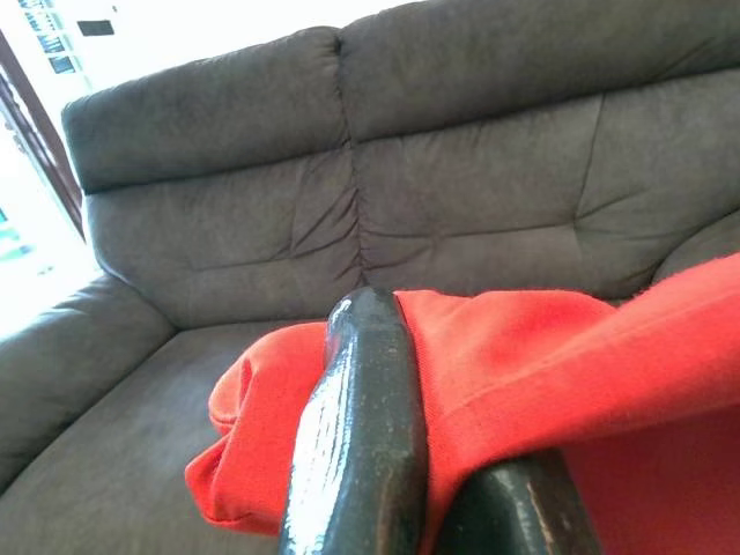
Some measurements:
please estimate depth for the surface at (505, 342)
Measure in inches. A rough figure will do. 3
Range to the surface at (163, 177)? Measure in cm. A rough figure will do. 100
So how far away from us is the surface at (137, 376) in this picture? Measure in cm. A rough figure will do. 89
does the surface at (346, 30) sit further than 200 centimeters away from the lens Nope.
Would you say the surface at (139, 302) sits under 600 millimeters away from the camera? Nope.
